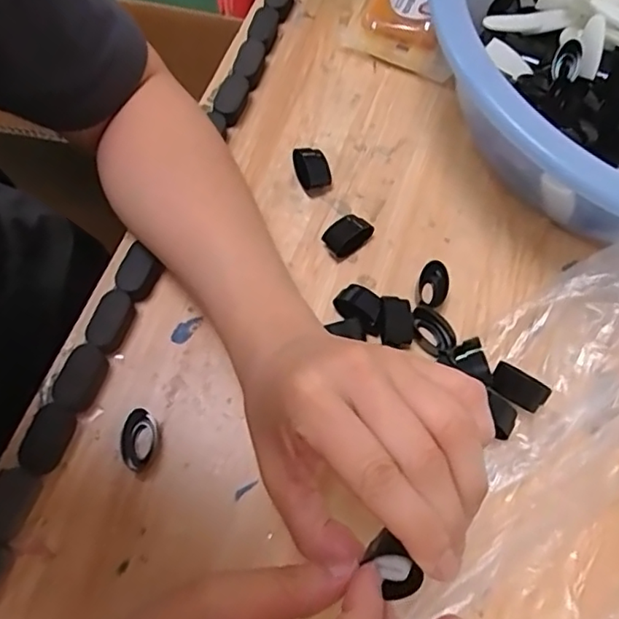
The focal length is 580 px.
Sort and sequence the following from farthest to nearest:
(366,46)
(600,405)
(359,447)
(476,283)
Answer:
(366,46) > (476,283) > (600,405) > (359,447)

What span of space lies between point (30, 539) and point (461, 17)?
0.388m

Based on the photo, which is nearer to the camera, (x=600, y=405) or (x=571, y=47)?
(x=600, y=405)

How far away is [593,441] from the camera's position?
34.7 centimetres

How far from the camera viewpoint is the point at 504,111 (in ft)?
1.037

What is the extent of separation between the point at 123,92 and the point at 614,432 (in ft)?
1.168

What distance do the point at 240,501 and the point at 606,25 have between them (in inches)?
16.68

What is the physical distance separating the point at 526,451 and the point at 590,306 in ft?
0.337

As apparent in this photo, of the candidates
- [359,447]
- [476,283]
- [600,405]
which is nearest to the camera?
[359,447]

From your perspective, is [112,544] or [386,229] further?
[386,229]

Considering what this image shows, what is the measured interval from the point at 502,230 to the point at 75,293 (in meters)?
0.350

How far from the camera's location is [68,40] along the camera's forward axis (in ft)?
0.993

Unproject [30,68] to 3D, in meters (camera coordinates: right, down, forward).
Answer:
(-0.142, -0.122, 0.291)

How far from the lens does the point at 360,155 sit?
0.435 meters

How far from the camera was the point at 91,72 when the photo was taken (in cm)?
31.9

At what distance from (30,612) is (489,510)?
252 mm

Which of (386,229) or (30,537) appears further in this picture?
(386,229)

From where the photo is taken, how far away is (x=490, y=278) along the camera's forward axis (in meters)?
0.398

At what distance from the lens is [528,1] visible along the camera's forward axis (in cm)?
48.1

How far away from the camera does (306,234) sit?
15.92 inches

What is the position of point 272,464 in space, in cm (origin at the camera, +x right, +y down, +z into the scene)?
(-1.5, 6.4, 24.2)

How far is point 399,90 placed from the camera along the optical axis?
46.6 centimetres

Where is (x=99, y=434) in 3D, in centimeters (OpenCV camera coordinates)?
(-12.3, 7.3, 34.4)
